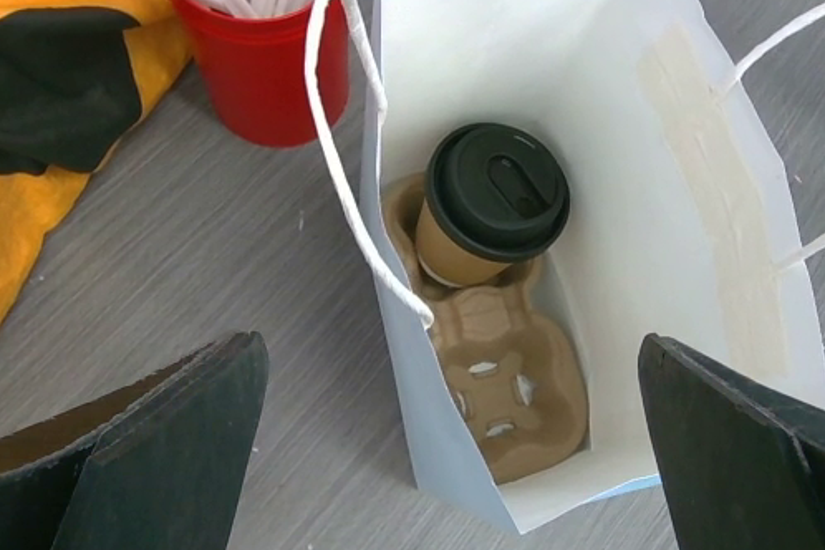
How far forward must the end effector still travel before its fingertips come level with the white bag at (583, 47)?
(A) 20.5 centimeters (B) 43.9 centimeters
(A)
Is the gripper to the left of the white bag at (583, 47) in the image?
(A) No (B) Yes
(B)
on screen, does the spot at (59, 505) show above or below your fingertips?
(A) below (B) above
(A)
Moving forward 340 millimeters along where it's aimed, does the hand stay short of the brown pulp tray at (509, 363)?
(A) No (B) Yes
(A)
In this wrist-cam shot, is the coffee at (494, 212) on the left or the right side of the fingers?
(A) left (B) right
(B)
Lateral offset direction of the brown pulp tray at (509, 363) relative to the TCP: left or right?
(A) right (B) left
(A)
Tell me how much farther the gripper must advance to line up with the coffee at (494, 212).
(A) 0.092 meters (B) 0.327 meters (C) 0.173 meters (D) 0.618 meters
(C)
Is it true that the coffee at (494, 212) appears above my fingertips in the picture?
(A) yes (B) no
(A)
